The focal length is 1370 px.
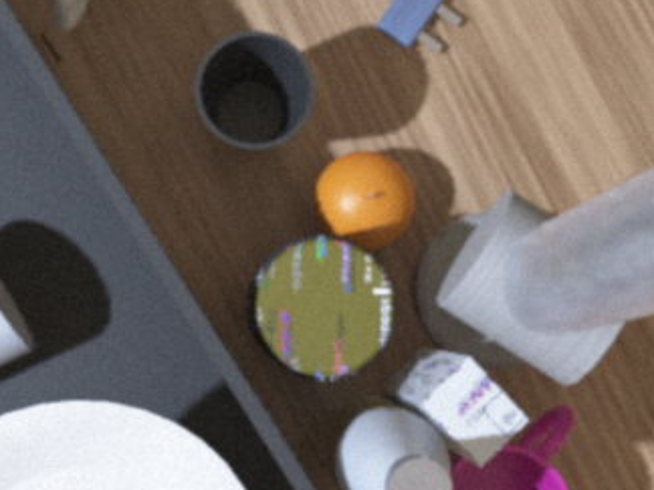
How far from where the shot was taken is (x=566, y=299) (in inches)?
25.00

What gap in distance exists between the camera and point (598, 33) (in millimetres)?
909

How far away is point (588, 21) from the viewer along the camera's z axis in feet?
2.981

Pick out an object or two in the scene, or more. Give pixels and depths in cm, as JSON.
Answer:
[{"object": "charger", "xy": [416, 13], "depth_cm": 88.6}]

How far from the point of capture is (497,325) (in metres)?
0.731
